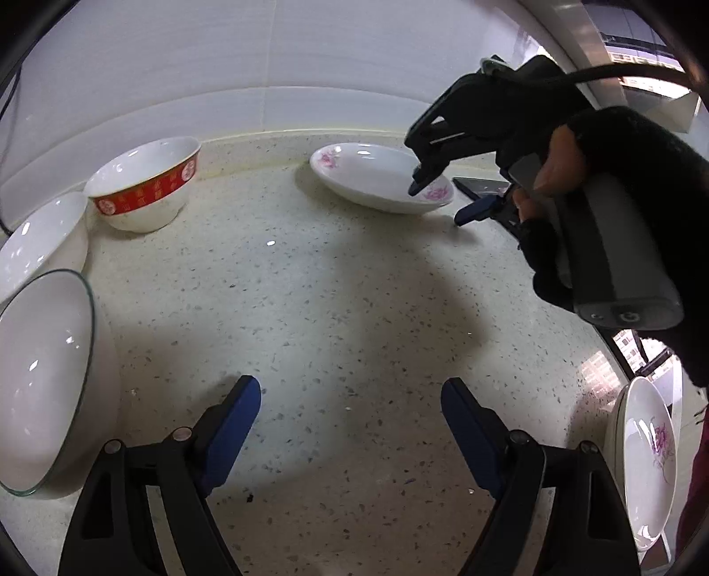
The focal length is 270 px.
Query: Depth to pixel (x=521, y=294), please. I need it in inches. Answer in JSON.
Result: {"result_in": 7.8}
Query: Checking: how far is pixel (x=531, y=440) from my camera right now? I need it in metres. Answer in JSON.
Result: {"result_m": 0.063}
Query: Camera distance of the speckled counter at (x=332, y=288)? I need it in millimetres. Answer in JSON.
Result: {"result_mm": 167}
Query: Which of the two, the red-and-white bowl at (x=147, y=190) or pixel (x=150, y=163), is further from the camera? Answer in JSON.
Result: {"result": "pixel (x=150, y=163)"}
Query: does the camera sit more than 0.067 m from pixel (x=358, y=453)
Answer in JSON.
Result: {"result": true}
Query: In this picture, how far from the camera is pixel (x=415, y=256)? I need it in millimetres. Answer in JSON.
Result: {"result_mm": 203}
